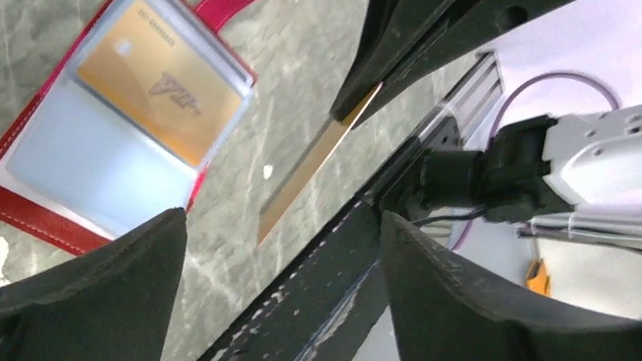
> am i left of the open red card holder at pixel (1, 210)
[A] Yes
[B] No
B
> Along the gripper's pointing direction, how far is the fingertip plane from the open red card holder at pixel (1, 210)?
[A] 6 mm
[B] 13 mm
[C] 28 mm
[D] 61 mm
C
